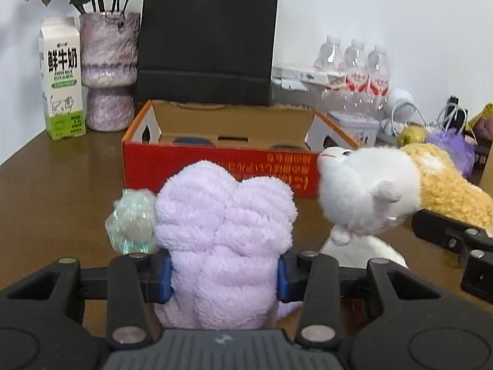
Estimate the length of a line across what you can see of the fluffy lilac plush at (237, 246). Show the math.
True size ≈ 4.9 cm
Opposite edges: (159, 243), (288, 249)
Size in pixels = √((288 - 159)² + (249 - 243)²) = 129 px
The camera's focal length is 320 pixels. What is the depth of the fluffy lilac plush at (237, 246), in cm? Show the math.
Distance = focal length · true size / size in pixels = 320 · 4.9 / 129 = 12.2 cm
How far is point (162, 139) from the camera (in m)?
0.596
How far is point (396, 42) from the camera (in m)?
0.682
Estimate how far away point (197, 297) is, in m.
0.107
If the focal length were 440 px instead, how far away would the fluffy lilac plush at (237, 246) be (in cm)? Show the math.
Distance = focal length · true size / size in pixels = 440 · 4.9 / 129 = 16.7 cm
